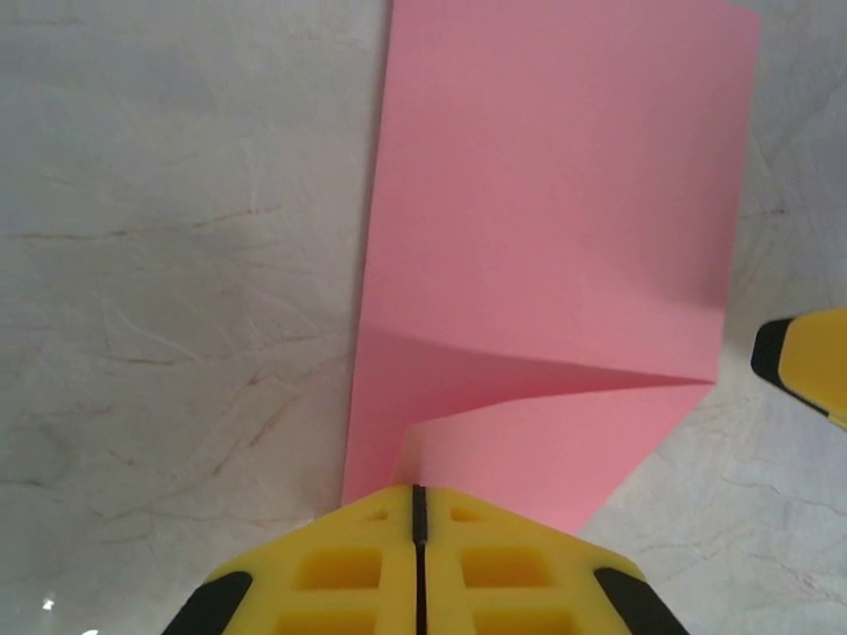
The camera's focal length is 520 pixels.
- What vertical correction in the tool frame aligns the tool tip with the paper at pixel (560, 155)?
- Up 5.2cm.
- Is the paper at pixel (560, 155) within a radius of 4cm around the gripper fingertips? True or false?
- False.
